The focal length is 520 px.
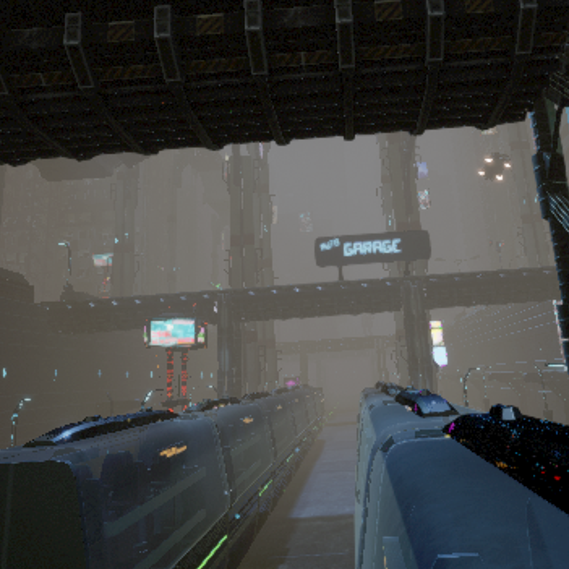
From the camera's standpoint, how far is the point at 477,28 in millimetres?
7313

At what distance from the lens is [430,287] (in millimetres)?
35897

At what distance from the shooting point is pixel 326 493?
1264 inches

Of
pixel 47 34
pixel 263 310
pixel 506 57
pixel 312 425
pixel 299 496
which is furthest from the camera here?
pixel 312 425

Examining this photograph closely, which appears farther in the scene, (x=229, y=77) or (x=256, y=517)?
(x=256, y=517)

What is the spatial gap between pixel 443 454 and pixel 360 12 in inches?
249

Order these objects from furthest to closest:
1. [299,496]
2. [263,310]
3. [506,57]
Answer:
[263,310] > [299,496] > [506,57]

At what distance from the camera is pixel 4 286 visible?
1421 inches

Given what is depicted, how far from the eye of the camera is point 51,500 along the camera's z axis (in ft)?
28.2

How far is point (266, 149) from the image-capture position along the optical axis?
61.7 meters

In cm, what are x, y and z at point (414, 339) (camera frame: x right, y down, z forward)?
(921, 376, 3588)

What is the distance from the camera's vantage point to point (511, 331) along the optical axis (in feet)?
182

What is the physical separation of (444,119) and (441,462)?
608cm

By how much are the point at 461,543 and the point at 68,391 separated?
41.0 m

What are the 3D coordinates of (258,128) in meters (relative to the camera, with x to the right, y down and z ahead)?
(-0.44, -2.86, 9.37)

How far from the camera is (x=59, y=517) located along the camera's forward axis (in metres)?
8.53

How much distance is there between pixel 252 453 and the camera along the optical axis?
24.1 meters

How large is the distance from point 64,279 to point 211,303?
53466 mm

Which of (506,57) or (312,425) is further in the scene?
(312,425)

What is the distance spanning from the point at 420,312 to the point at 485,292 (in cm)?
475

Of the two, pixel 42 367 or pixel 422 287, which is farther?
pixel 42 367

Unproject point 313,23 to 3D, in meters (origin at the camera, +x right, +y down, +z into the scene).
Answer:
(0.45, -3.88, 7.43)

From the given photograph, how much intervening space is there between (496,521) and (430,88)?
6.26m
